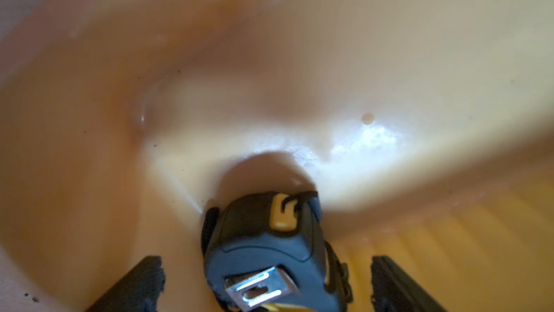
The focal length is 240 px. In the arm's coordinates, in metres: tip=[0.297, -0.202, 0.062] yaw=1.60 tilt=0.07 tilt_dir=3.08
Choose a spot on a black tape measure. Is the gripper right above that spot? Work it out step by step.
Black tape measure: pixel (262, 231)
Where the gripper would land: (261, 242)
Error right in the image ≈ 0.000 m
Error up in the image ≈ 0.003 m
Image right, in the arm's axes = (cos(yaw), sin(yaw)) = (cos(1.60), sin(1.60)) = (-0.029, 1.000)
Image up, in the arm's axes = (-sin(yaw), cos(yaw)) = (-1.000, -0.029)
Move = error right × image right + error up × image up = 0.000 × (-0.029, 1.000) + 0.003 × (-1.000, -0.029) = (-0.003, 0.000) m
New position = tip + move = (0.297, -0.202) + (-0.003, 0.000) = (0.294, -0.202) m
Length of the move = √((-0.003)² + 0.000²) = 0.003 m
Lined up (within 0.02 m)? 0.003 < 0.02, so yes
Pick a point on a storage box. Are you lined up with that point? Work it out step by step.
Storage box: pixel (435, 74)
Where the gripper would land: (261, 242)
Error right in the image ≈ 0.078 m
Error up in the image ≈ 0.065 m
Image right, in the arm's axes = (cos(yaw), sin(yaw)) = (cos(1.60), sin(1.60)) = (-0.029, 1.000)
Image up, in the arm's axes = (-sin(yaw), cos(yaw)) = (-1.000, -0.029)
Move = error right × image right + error up × image up = 0.078 × (-0.029, 1.000) + 0.065 × (-1.000, -0.029) = (-0.067, 0.076) m
New position = tip + move = (0.297, -0.202) + (-0.067, 0.076) = (0.230, -0.126) m
Length of the move = √((-0.067)² + 0.076²) = 0.101 m
Lined up (within 0.02 m)? 0.101 ≥ 0.02, so no
